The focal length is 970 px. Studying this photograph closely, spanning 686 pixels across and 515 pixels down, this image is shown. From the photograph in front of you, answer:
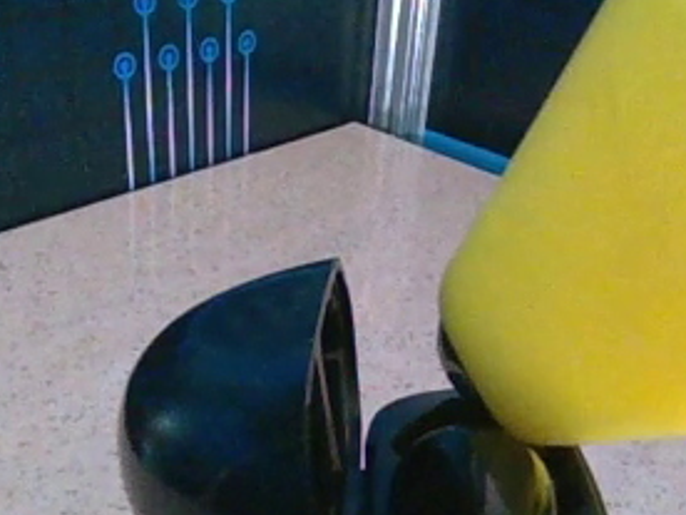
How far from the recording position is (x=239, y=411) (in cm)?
6.7

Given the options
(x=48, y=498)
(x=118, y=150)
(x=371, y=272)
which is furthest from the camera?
(x=118, y=150)

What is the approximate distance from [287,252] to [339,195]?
10.3cm

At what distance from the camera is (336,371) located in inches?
3.56

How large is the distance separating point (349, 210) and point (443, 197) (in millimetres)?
79

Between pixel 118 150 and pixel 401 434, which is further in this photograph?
pixel 118 150

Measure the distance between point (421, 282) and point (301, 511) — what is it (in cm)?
55.1

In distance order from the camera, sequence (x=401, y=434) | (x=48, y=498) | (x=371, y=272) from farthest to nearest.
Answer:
(x=371, y=272) → (x=48, y=498) → (x=401, y=434)

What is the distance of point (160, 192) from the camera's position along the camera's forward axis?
0.702 m

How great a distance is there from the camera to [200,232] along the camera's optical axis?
2.137ft

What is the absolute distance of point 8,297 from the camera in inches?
22.18

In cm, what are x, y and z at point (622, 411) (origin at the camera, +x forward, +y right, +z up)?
(6.4, 1.9, -1.1)

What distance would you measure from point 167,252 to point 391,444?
21.93 inches

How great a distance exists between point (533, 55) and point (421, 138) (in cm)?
13.2

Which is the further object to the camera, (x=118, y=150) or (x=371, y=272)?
(x=118, y=150)

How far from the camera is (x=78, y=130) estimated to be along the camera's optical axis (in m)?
0.655

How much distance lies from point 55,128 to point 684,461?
1.413 feet

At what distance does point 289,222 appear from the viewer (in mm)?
678

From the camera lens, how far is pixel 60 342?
526 millimetres

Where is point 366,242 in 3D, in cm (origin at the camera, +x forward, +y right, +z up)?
(65.9, 1.7, 1.0)

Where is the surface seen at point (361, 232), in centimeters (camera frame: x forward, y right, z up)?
(67.1, 1.4, 1.6)

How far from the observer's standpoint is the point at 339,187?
0.738 m

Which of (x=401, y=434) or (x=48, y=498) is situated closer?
(x=401, y=434)
